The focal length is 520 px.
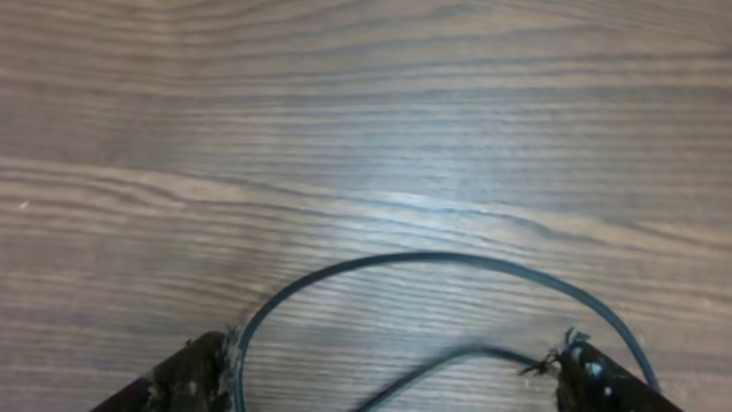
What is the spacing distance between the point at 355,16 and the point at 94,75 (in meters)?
0.142

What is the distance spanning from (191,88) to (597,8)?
24.6 cm

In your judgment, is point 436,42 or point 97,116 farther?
point 436,42

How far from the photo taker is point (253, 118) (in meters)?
0.280

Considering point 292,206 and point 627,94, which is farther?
point 627,94

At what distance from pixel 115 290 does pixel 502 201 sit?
0.672 ft

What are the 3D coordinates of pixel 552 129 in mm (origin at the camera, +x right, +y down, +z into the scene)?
(110, -45, 295)

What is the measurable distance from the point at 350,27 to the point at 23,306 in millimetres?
217

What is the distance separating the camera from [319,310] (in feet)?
0.889

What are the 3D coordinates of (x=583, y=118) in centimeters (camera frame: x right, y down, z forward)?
(13.0, -5.2, 29.7)

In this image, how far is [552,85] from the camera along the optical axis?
298 mm

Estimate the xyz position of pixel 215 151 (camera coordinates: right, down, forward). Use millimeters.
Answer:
(-78, -29, 276)

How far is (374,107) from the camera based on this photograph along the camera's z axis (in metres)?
0.286

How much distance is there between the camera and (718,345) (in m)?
0.288

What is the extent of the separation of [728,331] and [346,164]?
243mm

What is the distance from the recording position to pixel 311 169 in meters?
0.279

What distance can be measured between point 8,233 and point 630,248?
32.8 cm

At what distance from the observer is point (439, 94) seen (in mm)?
291

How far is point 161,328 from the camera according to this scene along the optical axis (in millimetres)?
263

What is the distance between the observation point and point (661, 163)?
29.8 cm

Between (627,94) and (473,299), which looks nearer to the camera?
(473,299)
